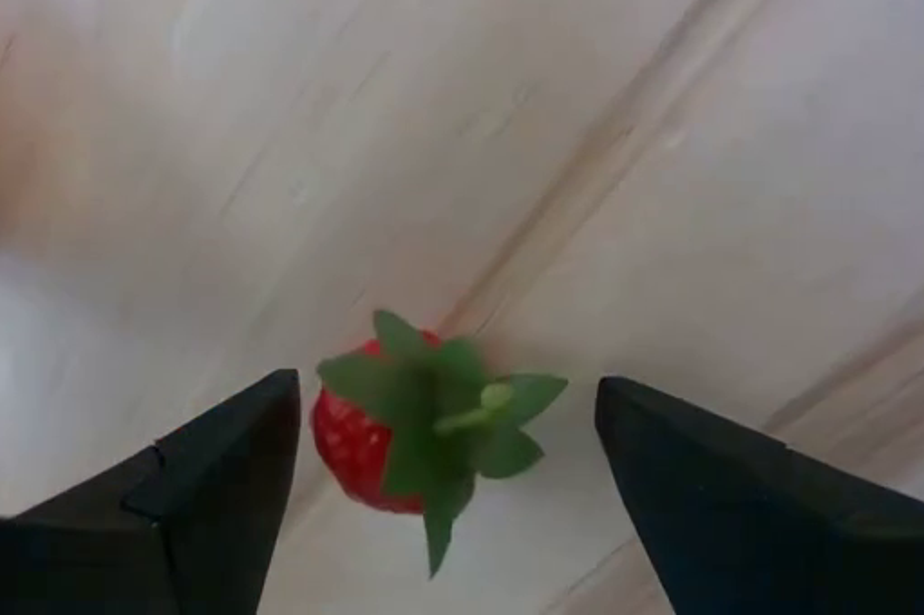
Horizontal and vertical move so the jaws point at the red strawberry near (351,440)? Reply in plain English. -> For a straight-on approach to the red strawberry near (351,440), shift the end effector 18 millimetres to the left and 1 millimetre down.
